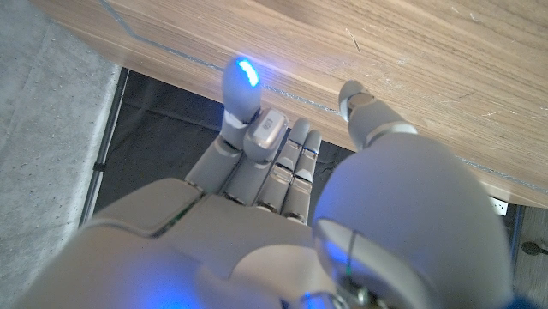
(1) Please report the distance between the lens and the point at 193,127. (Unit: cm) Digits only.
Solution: 66.3
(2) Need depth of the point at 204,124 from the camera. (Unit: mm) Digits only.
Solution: 664
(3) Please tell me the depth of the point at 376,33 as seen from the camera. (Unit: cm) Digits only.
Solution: 19.7
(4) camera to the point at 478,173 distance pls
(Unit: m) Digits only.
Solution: 0.502
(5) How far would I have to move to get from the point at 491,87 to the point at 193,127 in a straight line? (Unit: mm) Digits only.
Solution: 698
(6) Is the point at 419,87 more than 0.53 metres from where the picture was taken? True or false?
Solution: False
